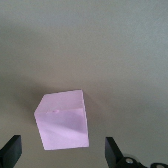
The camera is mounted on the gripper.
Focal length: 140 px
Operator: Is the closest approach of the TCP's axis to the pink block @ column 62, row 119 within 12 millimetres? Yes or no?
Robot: No
